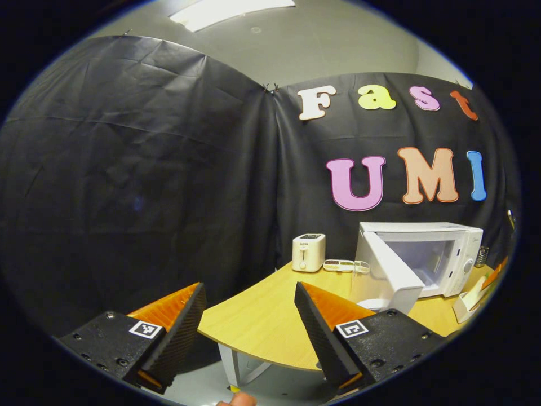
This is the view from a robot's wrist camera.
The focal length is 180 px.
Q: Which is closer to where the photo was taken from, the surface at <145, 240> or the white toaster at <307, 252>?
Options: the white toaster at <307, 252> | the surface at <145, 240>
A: the surface at <145, 240>
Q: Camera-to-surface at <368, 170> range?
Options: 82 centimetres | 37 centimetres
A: 82 centimetres
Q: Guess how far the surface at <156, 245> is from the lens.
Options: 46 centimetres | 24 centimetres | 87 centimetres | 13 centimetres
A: 46 centimetres
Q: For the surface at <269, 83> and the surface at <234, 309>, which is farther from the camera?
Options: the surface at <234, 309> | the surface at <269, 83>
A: the surface at <269, 83>
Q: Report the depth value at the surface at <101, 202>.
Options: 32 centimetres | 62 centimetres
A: 32 centimetres
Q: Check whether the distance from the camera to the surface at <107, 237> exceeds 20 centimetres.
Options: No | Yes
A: Yes
